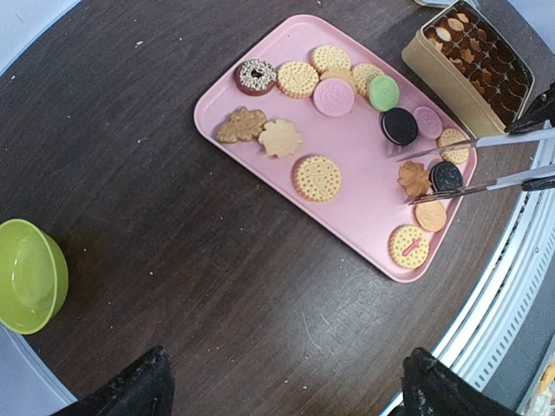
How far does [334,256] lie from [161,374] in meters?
0.231

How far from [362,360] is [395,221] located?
6.22 inches

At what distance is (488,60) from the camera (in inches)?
12.48

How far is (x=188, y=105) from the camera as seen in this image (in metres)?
0.294

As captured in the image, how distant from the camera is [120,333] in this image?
25.5 centimetres

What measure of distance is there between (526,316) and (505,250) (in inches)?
4.75

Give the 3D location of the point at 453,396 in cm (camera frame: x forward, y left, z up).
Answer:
(5.9, -4.5, -4.8)

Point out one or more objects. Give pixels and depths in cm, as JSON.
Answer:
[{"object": "tan box", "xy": [460, 91], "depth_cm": 30.7}, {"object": "pink tray", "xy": [364, 208], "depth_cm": 30.3}, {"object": "brown leaf-shaped cookie", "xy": [414, 178], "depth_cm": 31.4}]

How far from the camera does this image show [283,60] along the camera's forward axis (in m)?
0.313

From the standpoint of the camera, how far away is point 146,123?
0.286m

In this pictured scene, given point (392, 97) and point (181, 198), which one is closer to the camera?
point (181, 198)

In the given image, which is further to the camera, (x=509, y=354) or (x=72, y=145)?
(x=509, y=354)

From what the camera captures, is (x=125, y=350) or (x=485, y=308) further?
(x=485, y=308)

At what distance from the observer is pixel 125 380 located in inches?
2.62

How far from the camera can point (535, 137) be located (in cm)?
15.6

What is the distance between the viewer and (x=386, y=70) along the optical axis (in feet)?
1.071

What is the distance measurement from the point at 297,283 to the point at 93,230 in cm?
22.3

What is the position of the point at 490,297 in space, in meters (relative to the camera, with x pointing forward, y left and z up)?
(0.319, -0.278, -0.109)
